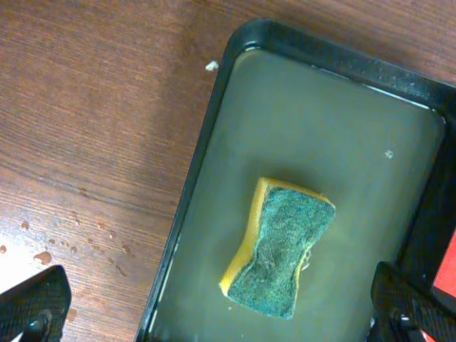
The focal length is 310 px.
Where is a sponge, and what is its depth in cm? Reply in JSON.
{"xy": [284, 249], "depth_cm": 21.9}
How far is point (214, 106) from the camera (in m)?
0.221
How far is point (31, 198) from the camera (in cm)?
23.7
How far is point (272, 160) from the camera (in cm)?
23.8
